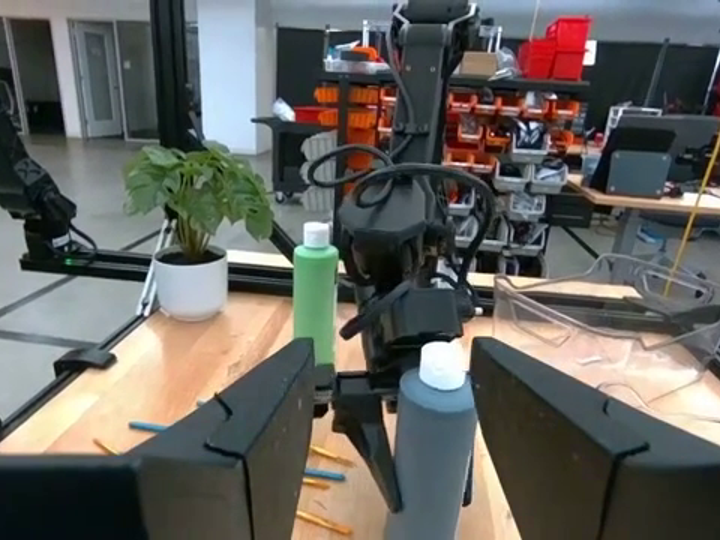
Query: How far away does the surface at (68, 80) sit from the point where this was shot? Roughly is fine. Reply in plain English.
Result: The camera is 5.1 m from the surface at (68, 80).
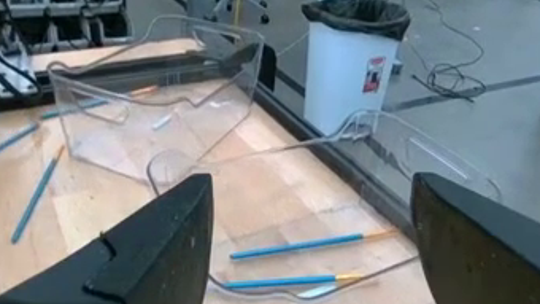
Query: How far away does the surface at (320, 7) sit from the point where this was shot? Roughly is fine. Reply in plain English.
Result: The camera is 2.2 m from the surface at (320, 7).
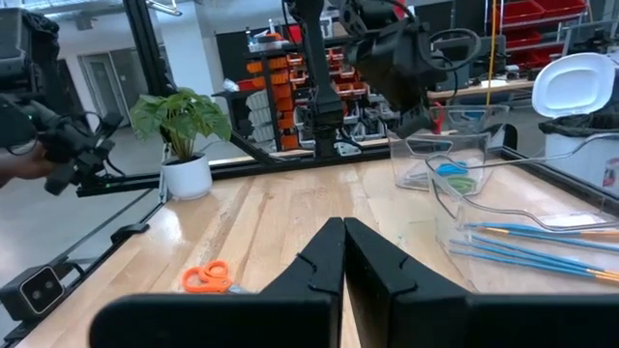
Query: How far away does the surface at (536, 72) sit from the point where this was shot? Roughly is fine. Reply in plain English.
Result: The camera is 2.4 m from the surface at (536, 72).
